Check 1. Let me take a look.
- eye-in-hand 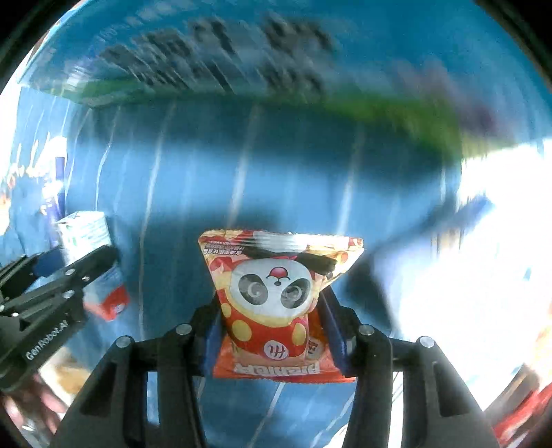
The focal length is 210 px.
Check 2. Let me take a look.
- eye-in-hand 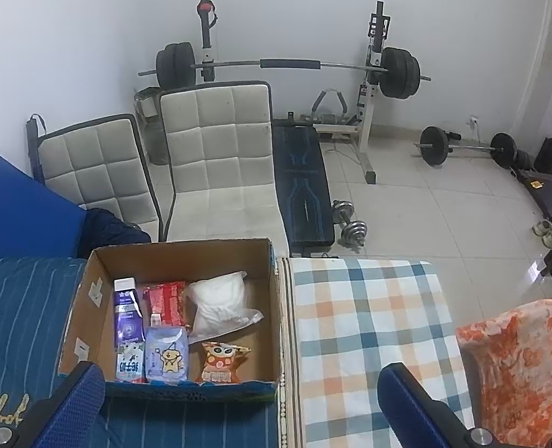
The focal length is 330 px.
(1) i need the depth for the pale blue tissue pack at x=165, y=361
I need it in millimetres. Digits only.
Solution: 499
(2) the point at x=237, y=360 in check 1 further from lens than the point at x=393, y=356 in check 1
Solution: Yes.
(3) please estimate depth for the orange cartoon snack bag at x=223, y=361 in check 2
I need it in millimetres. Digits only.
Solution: 512
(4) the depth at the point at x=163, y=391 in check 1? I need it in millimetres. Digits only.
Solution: 44
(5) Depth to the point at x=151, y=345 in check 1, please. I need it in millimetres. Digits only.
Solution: 68
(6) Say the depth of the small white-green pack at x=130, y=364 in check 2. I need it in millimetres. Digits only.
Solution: 490
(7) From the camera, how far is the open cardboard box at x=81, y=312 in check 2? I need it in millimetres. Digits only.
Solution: 487
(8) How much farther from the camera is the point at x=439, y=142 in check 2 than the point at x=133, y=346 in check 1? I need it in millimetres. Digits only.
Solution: 2120
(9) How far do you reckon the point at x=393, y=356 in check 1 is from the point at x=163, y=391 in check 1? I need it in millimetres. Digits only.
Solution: 83
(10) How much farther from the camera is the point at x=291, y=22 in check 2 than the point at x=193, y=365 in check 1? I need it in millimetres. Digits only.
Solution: 1871
